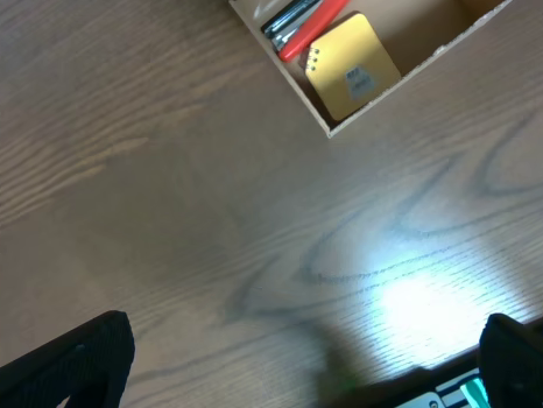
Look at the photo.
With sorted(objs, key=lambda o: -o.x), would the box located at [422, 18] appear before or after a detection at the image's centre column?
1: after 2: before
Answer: 2
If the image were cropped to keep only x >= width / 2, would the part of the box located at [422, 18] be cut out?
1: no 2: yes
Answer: 1
